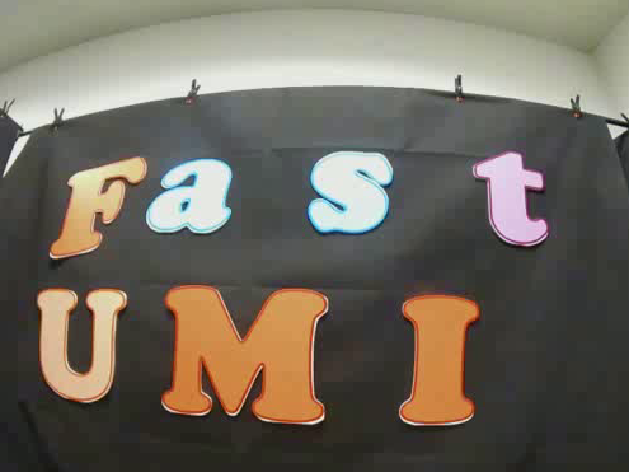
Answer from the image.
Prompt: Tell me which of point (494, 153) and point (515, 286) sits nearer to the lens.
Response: point (515, 286)

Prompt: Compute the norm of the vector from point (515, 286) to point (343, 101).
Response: 72.5 centimeters

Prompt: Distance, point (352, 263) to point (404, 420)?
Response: 38.4 centimeters

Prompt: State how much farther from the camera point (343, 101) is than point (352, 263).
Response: 23.5 centimeters

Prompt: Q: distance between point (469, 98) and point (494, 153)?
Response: 24.1 centimeters

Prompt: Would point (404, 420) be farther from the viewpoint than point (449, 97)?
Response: no

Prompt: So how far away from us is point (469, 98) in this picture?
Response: 109.2 centimeters

